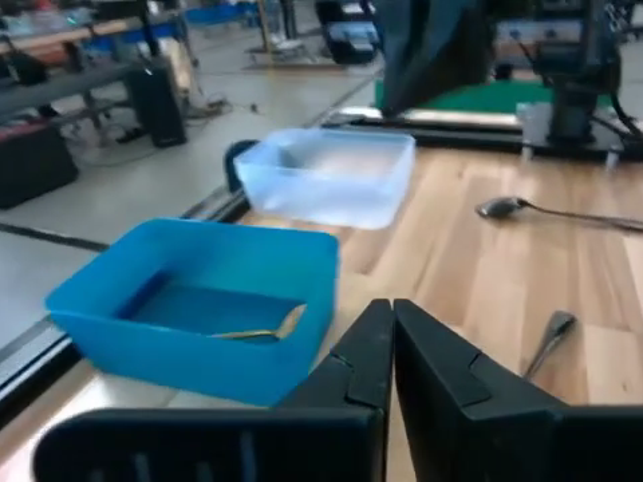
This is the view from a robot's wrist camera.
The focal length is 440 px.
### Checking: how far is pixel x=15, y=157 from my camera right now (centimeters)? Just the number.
268

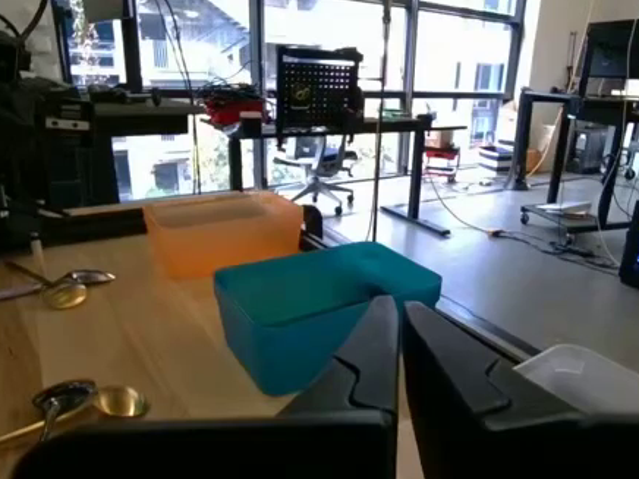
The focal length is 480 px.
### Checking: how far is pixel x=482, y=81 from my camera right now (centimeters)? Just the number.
465

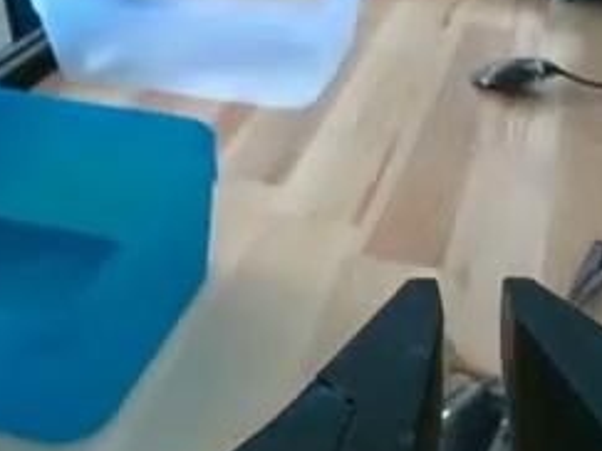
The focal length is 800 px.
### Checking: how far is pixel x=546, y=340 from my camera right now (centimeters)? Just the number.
8

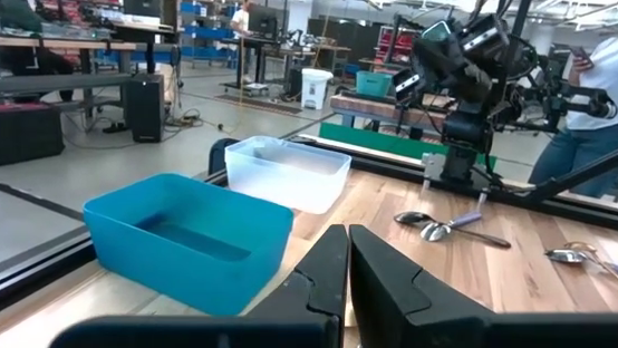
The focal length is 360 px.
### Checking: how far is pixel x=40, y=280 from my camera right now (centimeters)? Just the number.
34

